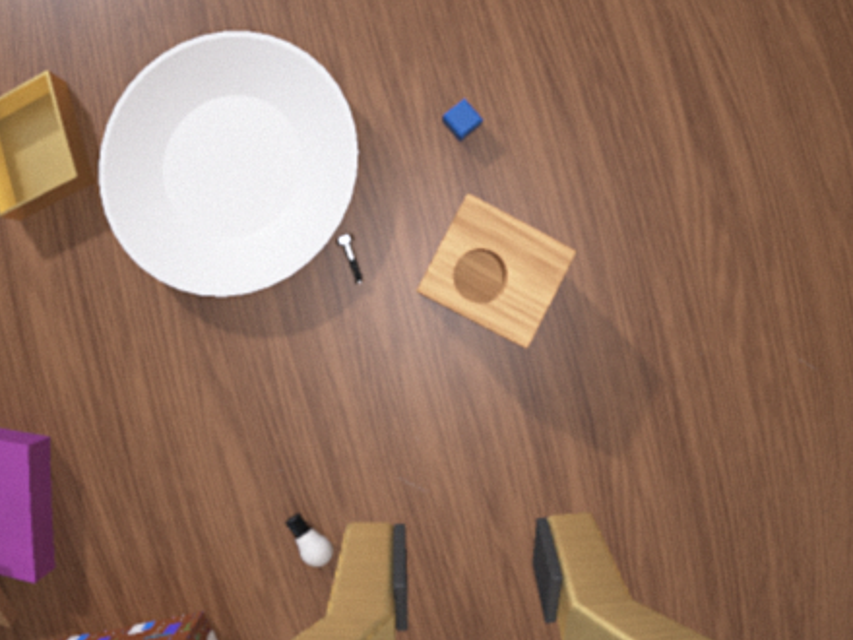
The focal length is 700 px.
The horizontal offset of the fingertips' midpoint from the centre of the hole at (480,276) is 0.063 meters.
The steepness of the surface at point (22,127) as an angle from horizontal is 0 deg.
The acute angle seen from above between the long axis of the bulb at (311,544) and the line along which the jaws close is 57 deg.
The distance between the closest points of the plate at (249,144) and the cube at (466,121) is 0.051 meters.
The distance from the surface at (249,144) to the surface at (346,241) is 0.083 meters.
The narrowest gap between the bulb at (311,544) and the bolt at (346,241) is 0.139 meters.
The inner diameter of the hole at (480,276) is 0.027 meters.
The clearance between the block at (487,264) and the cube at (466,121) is 0.040 meters.
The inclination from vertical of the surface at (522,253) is 90 deg.
